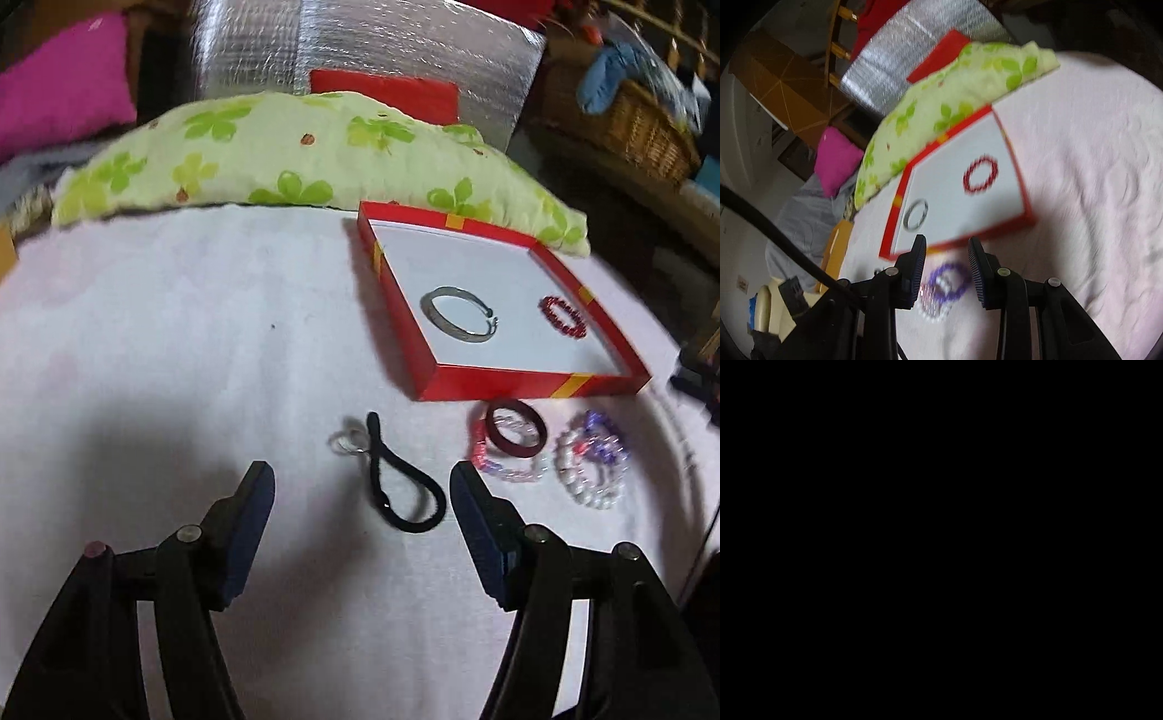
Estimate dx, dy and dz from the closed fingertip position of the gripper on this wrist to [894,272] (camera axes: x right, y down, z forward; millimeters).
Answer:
(-27, 2, -52)

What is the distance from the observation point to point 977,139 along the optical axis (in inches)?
12.32

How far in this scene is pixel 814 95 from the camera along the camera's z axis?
755 millimetres

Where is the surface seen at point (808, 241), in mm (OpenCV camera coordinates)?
(-750, 257, 693)

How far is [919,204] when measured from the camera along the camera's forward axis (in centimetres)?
33.3

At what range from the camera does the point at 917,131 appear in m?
0.446

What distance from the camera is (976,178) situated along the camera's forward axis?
0.254m

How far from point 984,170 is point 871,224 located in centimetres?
41.6

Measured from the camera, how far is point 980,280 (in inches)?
3.05

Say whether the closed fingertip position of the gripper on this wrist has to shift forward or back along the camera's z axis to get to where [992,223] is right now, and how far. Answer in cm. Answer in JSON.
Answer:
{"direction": "forward", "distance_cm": 6.6}

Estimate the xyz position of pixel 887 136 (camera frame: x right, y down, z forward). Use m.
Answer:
(-0.189, -0.194, 0.519)

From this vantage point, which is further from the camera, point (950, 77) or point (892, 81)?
point (892, 81)

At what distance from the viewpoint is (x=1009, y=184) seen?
0.674 feet

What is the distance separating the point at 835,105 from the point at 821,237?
0.862m

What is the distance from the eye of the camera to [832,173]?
85.1 centimetres

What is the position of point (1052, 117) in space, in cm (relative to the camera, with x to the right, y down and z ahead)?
(17.3, -12.4, 21.1)

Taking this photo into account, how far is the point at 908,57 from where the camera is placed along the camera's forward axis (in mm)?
710

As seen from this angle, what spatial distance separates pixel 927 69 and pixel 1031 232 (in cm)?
91.8

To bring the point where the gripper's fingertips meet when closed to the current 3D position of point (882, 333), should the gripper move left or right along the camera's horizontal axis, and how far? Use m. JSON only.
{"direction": "left", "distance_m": 0.022}

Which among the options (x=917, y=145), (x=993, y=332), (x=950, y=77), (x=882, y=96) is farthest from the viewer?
(x=882, y=96)

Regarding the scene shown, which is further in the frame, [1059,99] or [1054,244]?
[1059,99]

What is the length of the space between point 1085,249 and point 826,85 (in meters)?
1.498

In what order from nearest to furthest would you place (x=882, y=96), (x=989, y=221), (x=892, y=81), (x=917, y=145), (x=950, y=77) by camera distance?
(x=989, y=221) → (x=950, y=77) → (x=917, y=145) → (x=892, y=81) → (x=882, y=96)

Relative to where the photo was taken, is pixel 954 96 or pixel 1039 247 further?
pixel 954 96

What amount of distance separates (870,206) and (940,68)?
747 mm

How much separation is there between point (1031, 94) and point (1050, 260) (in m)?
0.324

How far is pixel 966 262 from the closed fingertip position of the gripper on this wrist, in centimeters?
8.2
